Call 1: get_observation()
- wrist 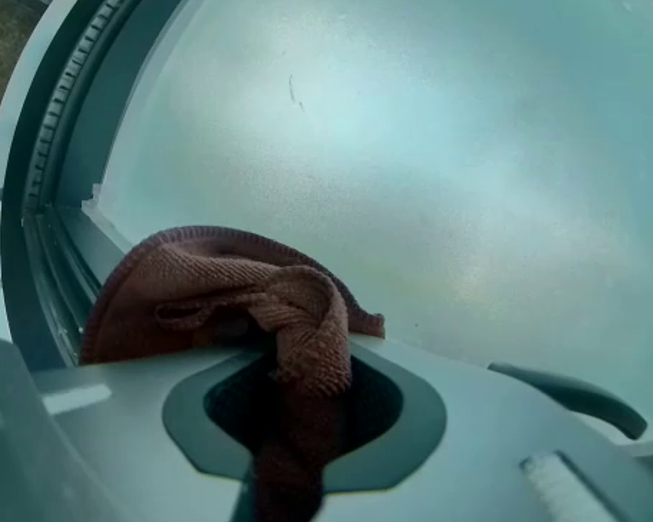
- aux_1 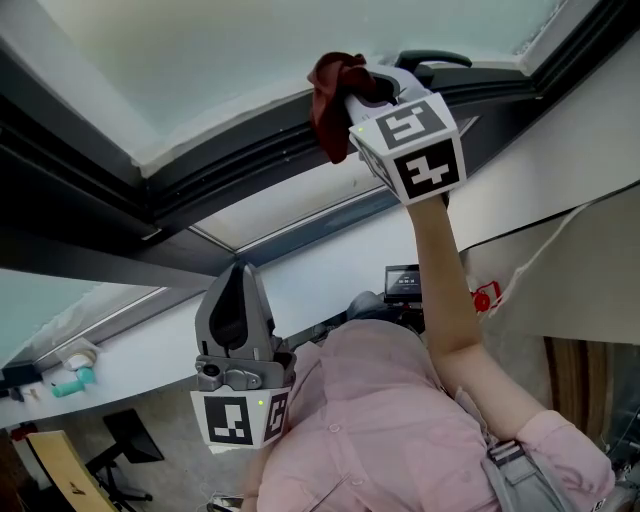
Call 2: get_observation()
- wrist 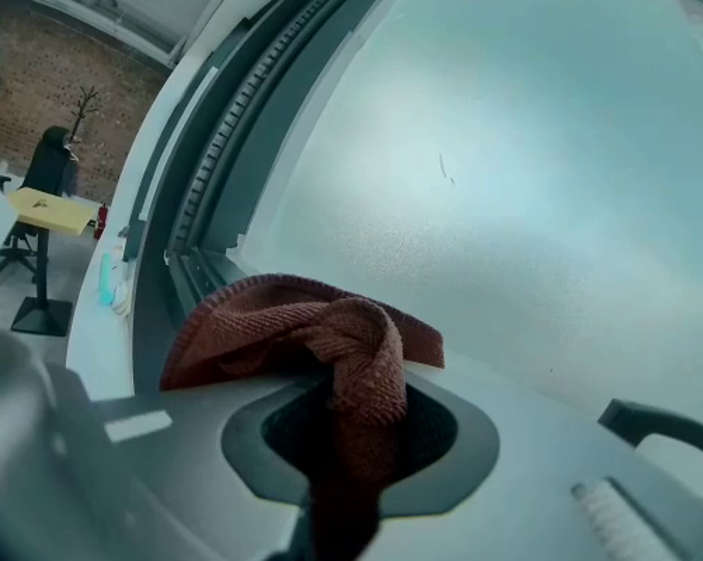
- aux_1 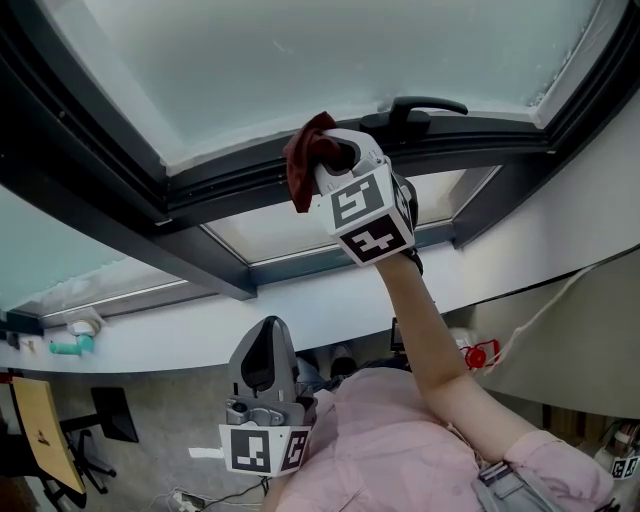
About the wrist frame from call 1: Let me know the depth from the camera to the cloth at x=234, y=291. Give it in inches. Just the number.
3.3
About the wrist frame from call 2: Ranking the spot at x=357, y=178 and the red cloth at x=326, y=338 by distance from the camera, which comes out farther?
spot at x=357, y=178
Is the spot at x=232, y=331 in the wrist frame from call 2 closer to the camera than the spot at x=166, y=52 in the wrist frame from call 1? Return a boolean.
true
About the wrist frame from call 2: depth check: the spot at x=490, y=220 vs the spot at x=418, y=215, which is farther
spot at x=418, y=215
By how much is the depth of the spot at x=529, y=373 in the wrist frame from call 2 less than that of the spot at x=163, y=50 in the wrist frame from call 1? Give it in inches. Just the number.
1.4
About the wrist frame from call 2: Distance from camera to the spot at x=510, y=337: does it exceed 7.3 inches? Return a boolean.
false
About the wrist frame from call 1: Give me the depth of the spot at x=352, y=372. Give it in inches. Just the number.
3.1
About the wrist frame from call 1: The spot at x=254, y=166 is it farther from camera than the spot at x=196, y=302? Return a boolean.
true
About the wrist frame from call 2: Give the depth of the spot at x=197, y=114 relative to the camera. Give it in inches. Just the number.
7.4
